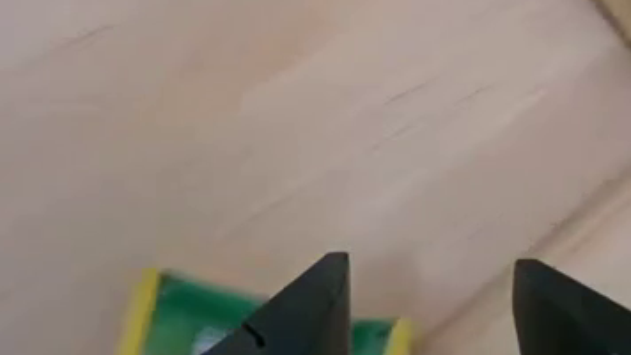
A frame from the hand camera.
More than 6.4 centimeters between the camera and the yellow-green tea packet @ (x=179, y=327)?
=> yes
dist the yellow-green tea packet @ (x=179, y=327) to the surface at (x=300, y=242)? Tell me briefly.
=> 3.6 centimeters or so.
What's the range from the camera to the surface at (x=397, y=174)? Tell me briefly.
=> 15.9 centimeters.
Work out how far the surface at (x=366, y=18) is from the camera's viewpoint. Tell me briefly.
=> Looks like 16.6 centimeters.
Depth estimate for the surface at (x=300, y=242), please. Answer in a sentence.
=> The camera is 15.3 centimeters from the surface at (x=300, y=242).
